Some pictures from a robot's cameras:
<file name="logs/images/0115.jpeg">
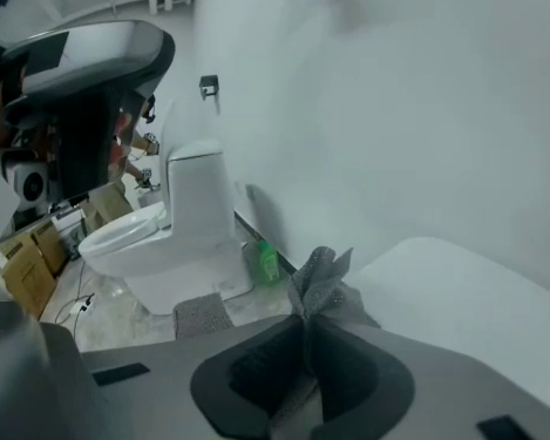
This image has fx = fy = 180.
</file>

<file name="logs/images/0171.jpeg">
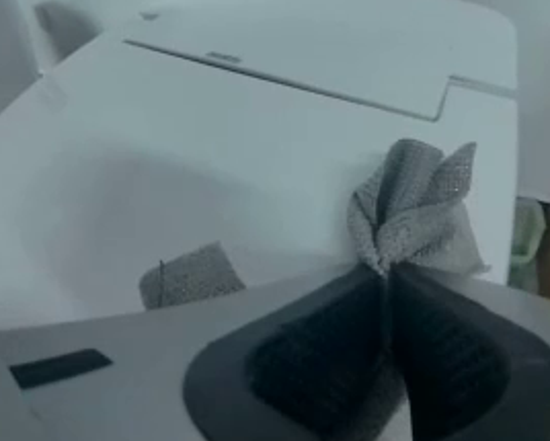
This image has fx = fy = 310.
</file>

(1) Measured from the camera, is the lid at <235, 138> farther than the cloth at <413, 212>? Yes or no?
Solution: yes
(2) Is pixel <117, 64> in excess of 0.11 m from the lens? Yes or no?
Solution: yes
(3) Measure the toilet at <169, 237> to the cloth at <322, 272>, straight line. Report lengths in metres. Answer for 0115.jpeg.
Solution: Straight line: 0.628 m.
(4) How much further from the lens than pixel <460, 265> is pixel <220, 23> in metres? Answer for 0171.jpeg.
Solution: About 0.148 m.
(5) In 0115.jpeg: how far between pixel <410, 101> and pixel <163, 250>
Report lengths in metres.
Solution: That's roughly 0.806 m.
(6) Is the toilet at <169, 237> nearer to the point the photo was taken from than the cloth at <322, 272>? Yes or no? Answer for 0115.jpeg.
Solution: no
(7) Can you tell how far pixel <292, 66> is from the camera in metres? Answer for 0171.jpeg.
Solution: That's 0.211 m.
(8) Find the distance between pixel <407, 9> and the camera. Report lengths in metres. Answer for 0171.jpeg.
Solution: Around 0.227 m.
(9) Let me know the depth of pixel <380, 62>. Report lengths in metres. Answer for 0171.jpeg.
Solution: The camera is 0.195 m from pixel <380, 62>.
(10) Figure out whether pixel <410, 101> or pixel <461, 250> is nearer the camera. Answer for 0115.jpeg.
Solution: Pixel <461, 250>.
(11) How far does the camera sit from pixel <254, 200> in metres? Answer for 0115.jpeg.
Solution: 0.980 m, roughly.
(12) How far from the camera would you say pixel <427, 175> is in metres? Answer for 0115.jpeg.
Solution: Around 0.213 m.
